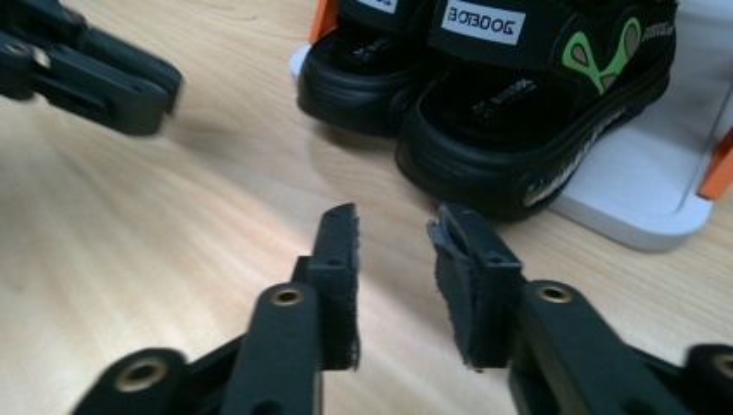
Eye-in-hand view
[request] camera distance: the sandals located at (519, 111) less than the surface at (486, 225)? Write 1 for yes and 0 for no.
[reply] 0
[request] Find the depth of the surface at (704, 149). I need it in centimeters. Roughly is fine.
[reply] The depth is 18 centimetres.
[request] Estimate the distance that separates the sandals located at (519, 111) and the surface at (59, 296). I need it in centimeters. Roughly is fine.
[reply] About 22 centimetres apart.
